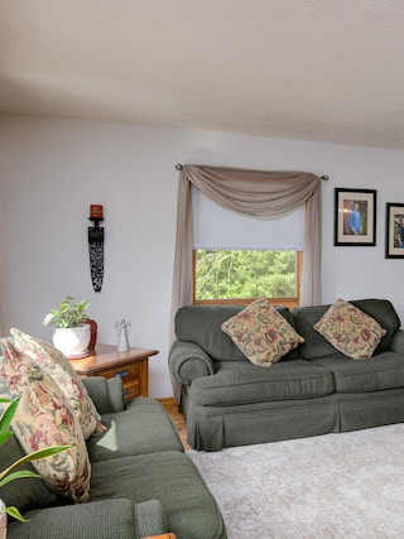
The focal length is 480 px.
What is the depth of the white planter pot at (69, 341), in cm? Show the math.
Endpoints: (52, 339), (91, 339)
Actual span ~ 26.8 cm
Apparent span = 91 - 52 = 39 px
Depth = focal length * actual span / apparent span = 480 * 26.8 / 39 = 329.8 cm
